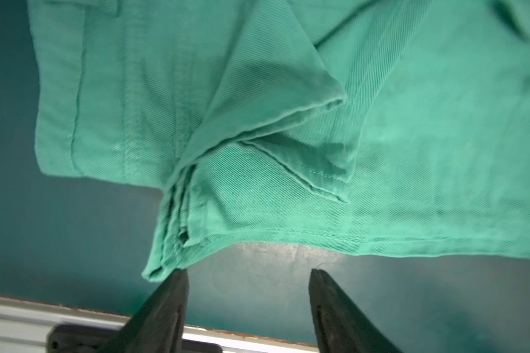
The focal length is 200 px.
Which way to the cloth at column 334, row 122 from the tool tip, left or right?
Right
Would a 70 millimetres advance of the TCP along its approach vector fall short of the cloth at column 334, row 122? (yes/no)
Yes
